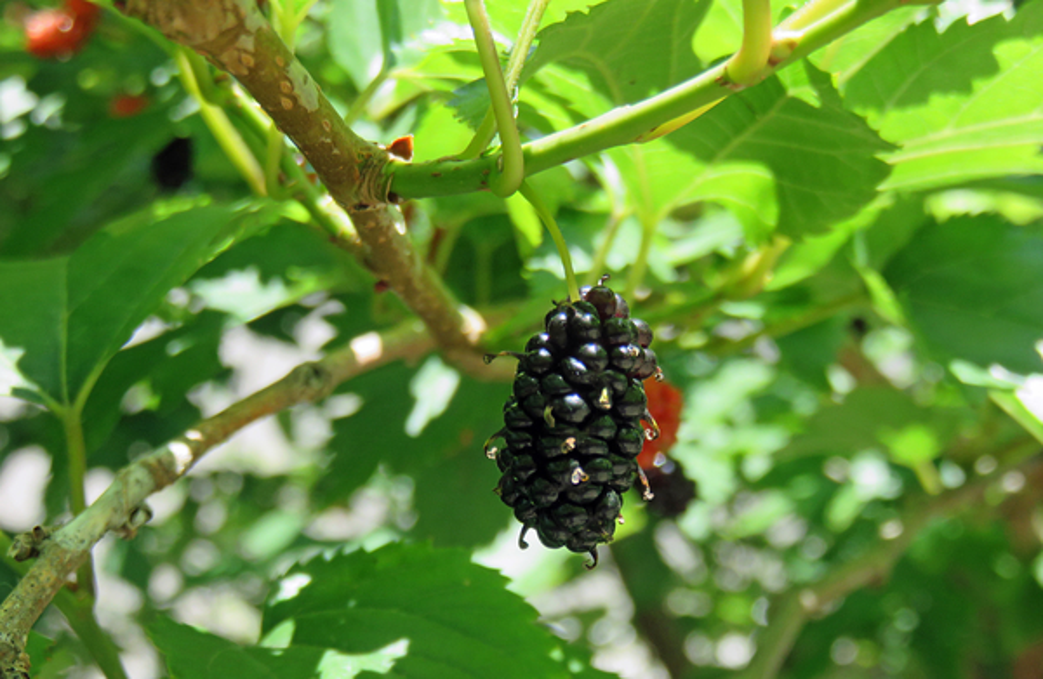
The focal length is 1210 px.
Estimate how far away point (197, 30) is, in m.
0.093
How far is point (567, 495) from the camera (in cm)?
10.8
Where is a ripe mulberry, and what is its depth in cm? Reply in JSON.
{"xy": [576, 422], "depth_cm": 10.8}
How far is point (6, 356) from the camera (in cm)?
13.4
